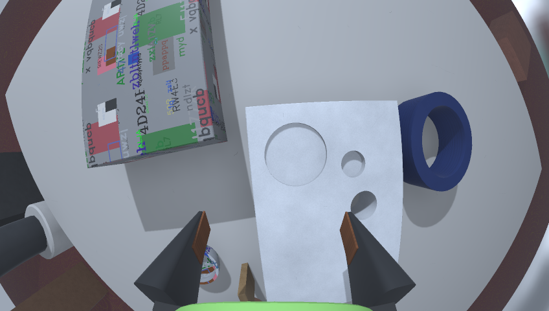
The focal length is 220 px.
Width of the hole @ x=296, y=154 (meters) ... 0.05
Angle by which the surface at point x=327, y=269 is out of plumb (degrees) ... 90
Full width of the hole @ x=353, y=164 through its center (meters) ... 0.02
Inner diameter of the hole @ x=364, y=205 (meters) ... 0.03
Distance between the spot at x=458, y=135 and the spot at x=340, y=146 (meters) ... 0.16
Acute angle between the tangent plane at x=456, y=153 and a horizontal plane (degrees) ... 90
